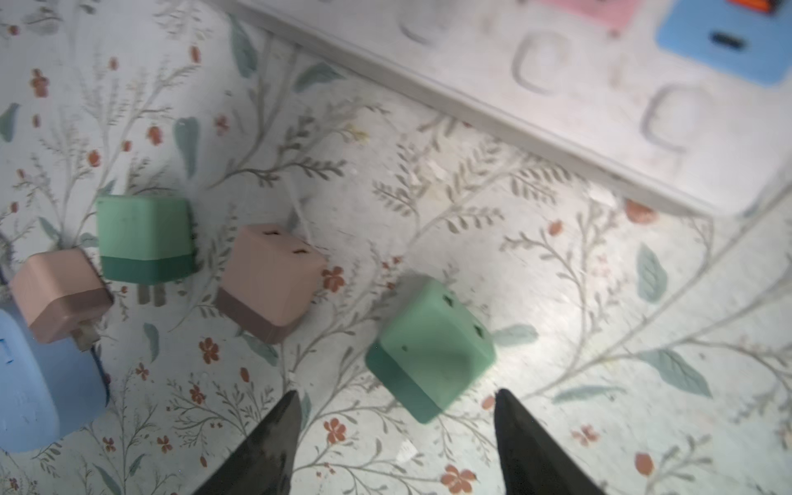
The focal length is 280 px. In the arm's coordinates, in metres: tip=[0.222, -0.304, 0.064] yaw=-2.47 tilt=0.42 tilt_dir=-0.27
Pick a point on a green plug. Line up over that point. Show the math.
Green plug: pixel (428, 347)
Going straight down, the gripper lands at: (410, 364)
Error right in the image ≈ 0.008 m
Error up in the image ≈ 0.008 m
Image right, in the arm's axes = (cos(yaw), sin(yaw)) = (cos(-2.47), sin(-2.47)) = (-0.783, -0.622)
Image up, in the arm's axes = (-sin(yaw), cos(yaw)) = (0.622, -0.783)
Move = error right × image right + error up × image up = 0.008 × (-0.783, -0.622) + 0.008 × (0.622, -0.783) = (-0.001, -0.011) m
Target = tip + move = (0.222, -0.304) + (-0.001, -0.011) = (0.221, -0.315) m
Length of the move = √((-0.001)² + (-0.011)²) = 0.011 m
Lined up to begin with (within 0.02 m)? 0.011 < 0.02, so yes
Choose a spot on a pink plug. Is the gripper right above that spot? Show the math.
Pink plug: pixel (270, 279)
Going straight down, the gripper lands at: (410, 364)
Error right in the image ≈ -0.067 m
Error up in the image ≈ 0.031 m
Image right, in the arm's axes = (cos(yaw), sin(yaw)) = (cos(-2.47), sin(-2.47)) = (-0.783, -0.622)
Image up, in the arm's axes = (-sin(yaw), cos(yaw)) = (0.622, -0.783)
Move = error right × image right + error up × image up = -0.067 × (-0.783, -0.622) + 0.031 × (0.622, -0.783) = (0.072, 0.017) m
Target = tip + move = (0.222, -0.304) + (0.072, 0.017) = (0.294, -0.287) m
Length of the move = √(0.072² + 0.017²) = 0.074 m
Lined up (within 0.02 m)? 0.074 ≥ 0.02, so no
